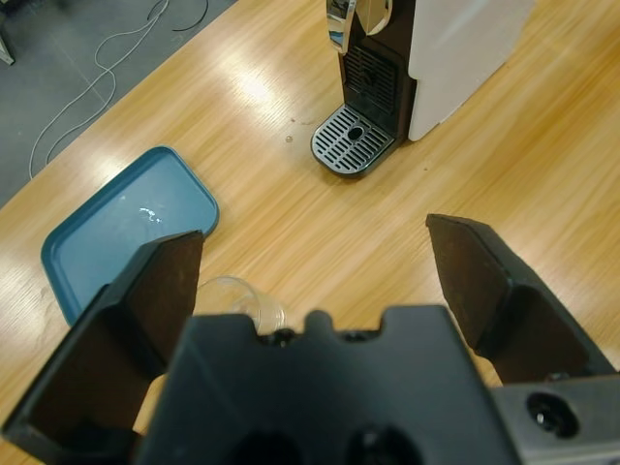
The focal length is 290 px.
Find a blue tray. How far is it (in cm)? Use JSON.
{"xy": [156, 199], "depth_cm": 39.7}
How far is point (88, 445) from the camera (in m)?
0.057
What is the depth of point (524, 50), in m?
0.358
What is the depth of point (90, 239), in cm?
39.8
